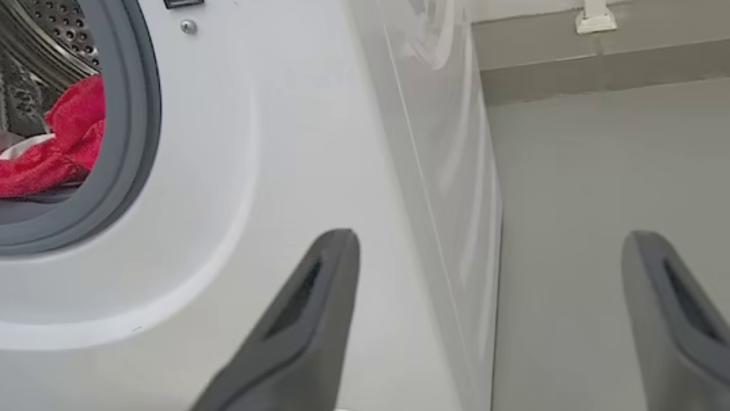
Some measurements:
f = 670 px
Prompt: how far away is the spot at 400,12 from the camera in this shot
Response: 45.5 cm

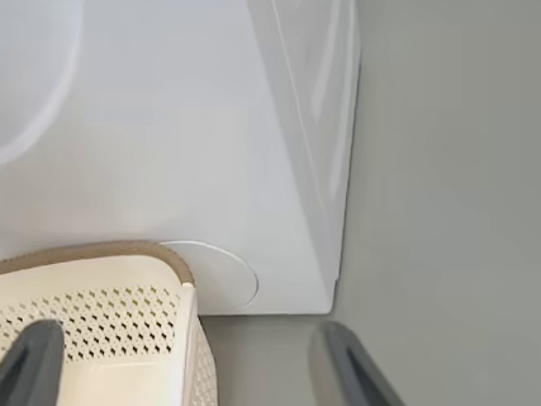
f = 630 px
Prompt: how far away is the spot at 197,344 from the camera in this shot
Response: 43.4 cm

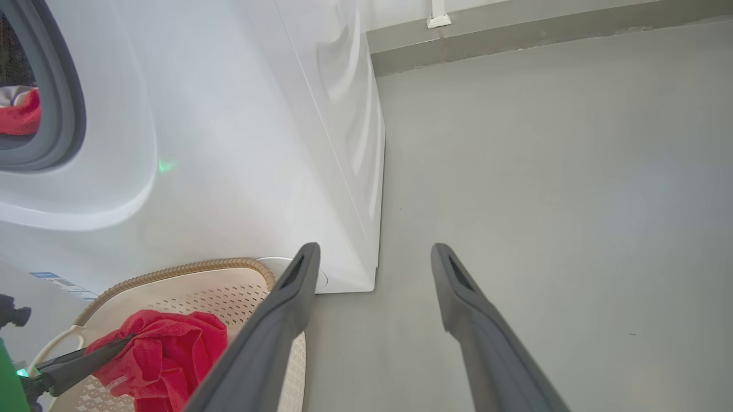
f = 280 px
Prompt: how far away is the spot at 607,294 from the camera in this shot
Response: 36.9 cm

